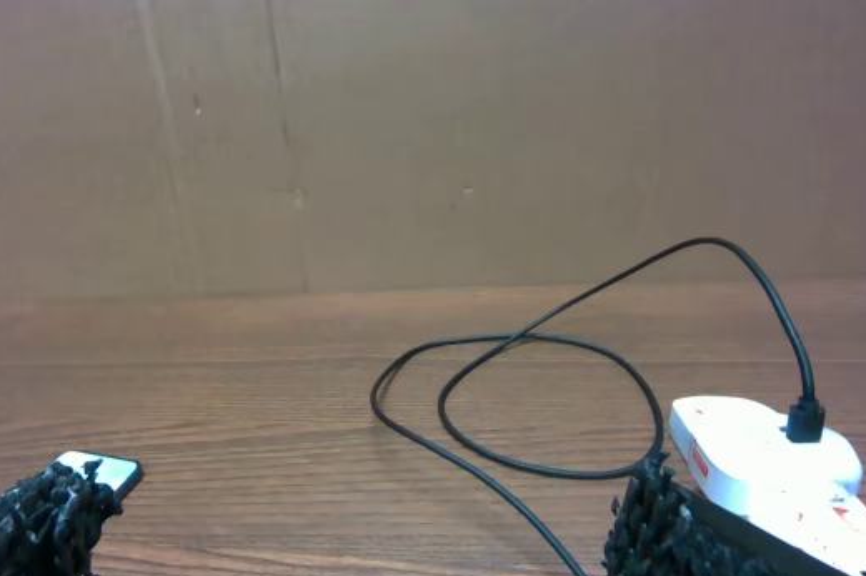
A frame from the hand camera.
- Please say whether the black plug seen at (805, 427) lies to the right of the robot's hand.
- yes
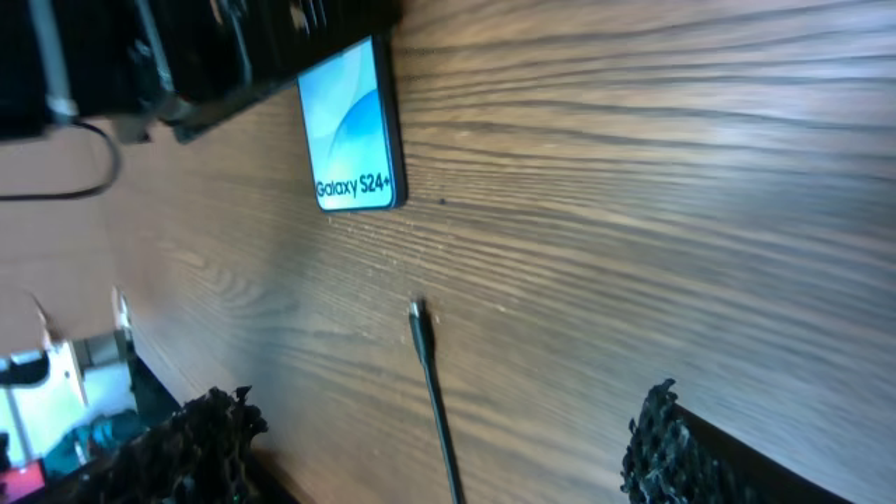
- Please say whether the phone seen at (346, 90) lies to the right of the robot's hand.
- no
